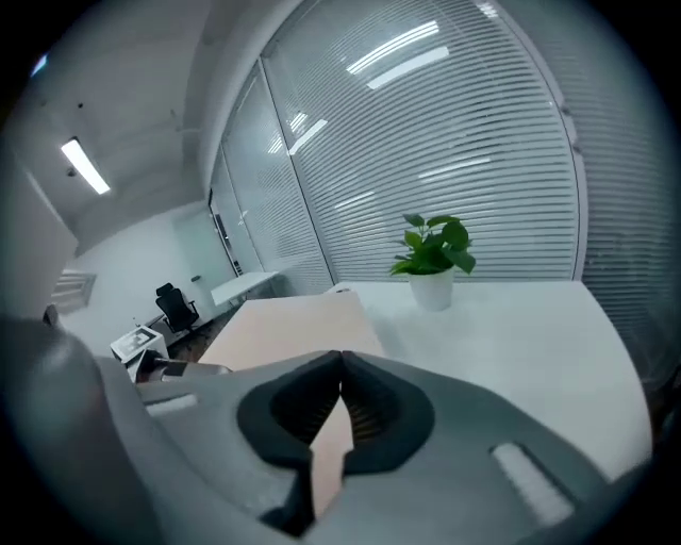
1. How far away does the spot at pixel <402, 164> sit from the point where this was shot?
0.48 metres
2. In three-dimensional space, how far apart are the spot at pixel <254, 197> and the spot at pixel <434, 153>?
1.35 metres
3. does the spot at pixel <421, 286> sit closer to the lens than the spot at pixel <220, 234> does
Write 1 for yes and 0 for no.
1
